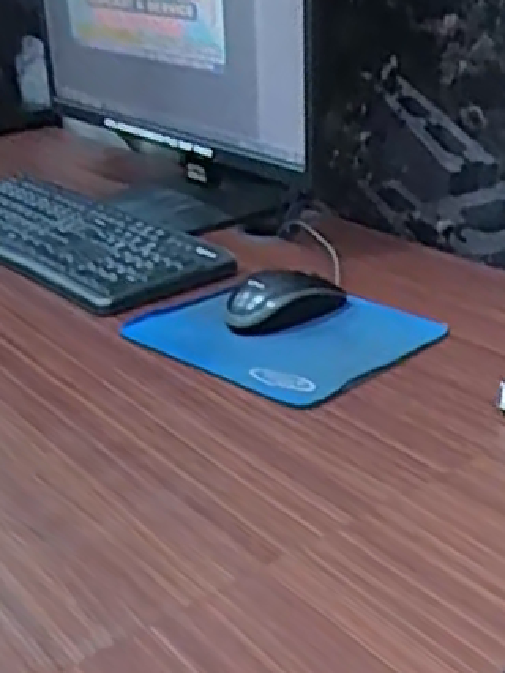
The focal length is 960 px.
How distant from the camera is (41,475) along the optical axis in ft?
2.021

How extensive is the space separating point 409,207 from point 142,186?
0.310 meters

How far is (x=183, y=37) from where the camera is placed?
40.41 inches

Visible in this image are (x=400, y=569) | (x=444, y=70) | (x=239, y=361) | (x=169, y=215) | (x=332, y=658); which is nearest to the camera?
(x=332, y=658)

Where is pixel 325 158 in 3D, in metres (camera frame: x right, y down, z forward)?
(0.082, -0.196, 1.097)

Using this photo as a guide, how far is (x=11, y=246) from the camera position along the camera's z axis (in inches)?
39.39

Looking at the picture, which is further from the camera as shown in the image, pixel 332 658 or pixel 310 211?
pixel 310 211

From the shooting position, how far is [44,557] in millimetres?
538

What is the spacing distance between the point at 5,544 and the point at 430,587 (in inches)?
9.48

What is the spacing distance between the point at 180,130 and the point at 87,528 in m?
0.645

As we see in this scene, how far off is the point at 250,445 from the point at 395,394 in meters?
0.121

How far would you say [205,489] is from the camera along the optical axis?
58.5 cm

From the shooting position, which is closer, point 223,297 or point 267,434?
point 267,434

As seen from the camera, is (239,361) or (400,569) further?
(239,361)

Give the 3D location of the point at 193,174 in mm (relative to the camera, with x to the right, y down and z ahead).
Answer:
(-68, -188, 1156)

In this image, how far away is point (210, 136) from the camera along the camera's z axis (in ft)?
3.506

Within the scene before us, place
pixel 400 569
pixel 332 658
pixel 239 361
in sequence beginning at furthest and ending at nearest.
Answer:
pixel 239 361, pixel 400 569, pixel 332 658

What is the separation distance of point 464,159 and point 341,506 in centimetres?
49.2

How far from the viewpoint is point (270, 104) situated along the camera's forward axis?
3.062 ft

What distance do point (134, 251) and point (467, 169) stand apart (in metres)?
0.330

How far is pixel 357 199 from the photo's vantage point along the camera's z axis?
1.075 metres

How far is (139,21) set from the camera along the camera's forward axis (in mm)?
1110

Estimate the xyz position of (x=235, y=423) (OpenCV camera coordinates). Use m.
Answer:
(-0.011, 0.060, 0.659)
